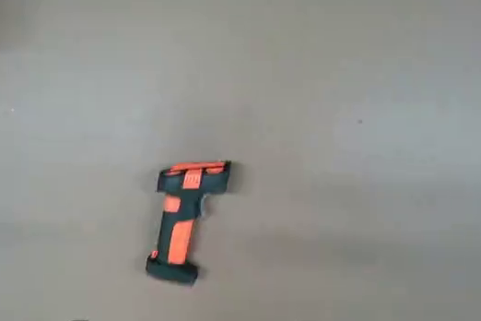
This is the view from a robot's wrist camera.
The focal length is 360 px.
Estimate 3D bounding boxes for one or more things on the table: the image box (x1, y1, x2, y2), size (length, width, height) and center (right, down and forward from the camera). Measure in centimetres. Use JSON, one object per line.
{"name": "orange black cordless drill", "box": [146, 160, 231, 285], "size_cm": [19.3, 9.0, 5.4], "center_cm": [-8.4, 8.4, 51.3]}

